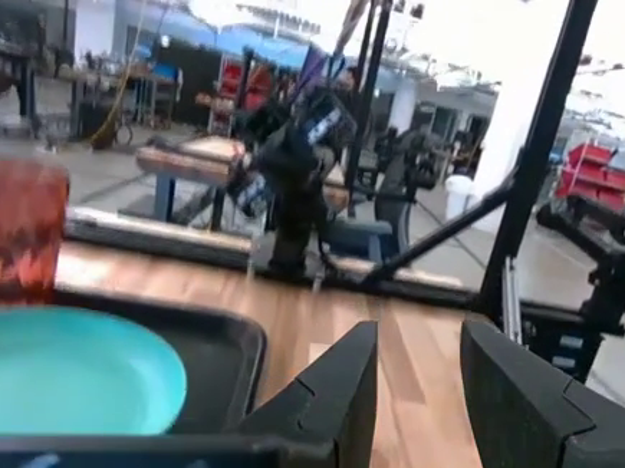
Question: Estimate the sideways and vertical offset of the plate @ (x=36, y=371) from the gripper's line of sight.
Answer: Left: 31.3 centimetres, down: 17.1 centimetres

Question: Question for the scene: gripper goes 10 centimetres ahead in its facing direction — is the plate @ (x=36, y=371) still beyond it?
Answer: Yes

